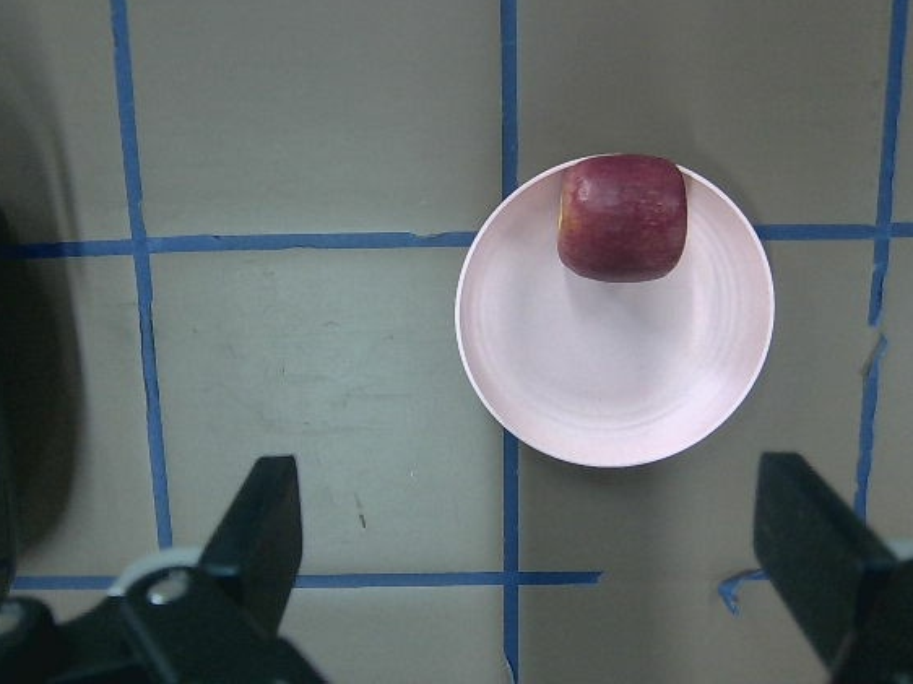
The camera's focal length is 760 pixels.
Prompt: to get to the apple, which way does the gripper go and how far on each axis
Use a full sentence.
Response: My fingers reach the apple once I move 6 centimeters right, 2 centimeters up and 26 centimeters forward.

